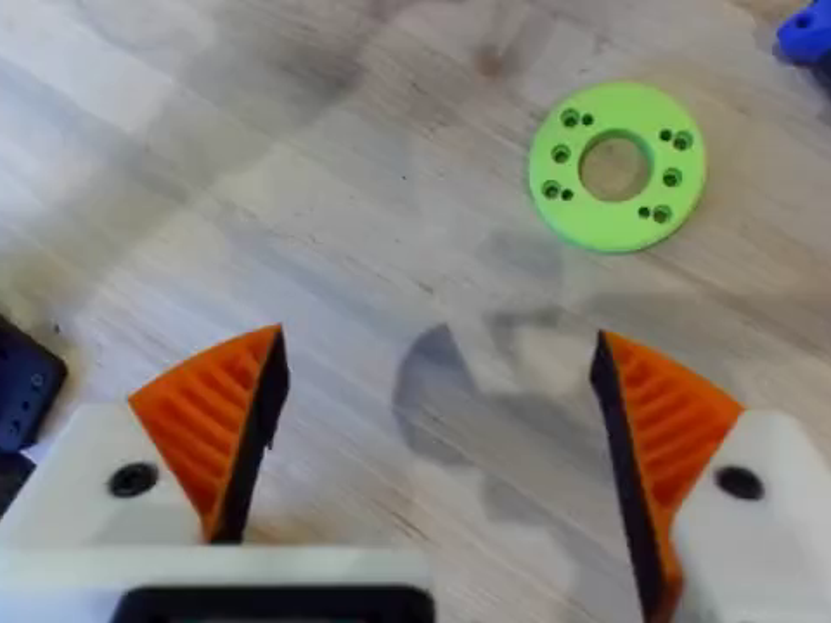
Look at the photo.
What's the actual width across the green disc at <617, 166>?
approximately 89 millimeters

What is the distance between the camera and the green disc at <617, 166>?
approximately 345 millimeters

